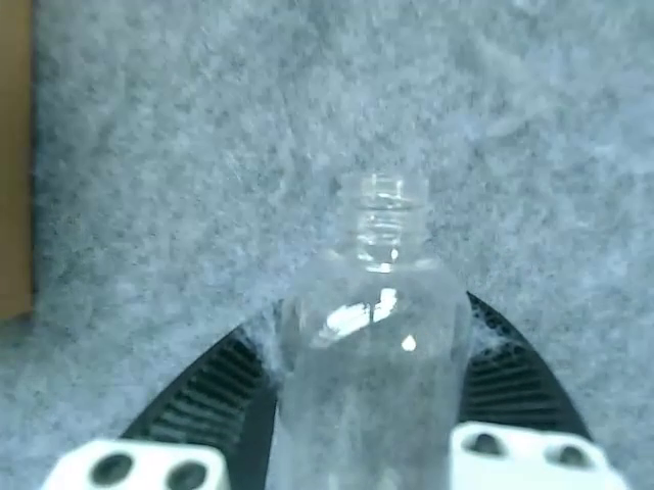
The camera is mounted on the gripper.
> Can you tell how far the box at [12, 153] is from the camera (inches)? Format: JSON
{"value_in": 5.1}
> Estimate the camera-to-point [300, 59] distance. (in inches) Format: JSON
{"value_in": 4.8}
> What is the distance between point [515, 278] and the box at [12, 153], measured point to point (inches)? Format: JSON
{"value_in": 5.6}
